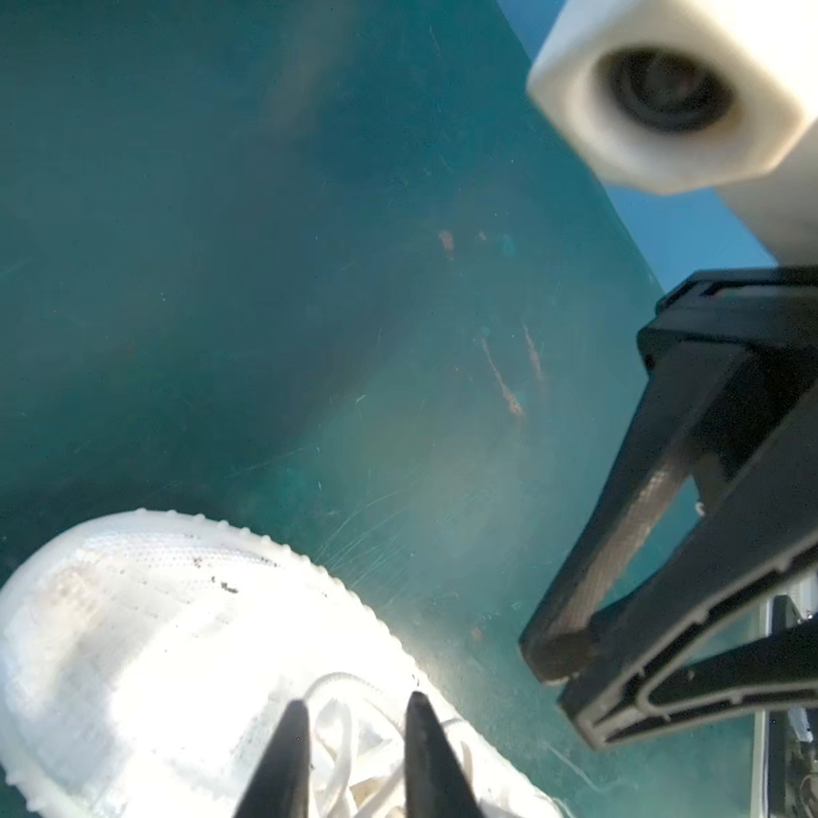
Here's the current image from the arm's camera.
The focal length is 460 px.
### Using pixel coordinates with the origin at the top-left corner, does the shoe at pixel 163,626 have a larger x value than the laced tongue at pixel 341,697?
No.

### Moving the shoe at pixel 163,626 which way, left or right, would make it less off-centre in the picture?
Right.

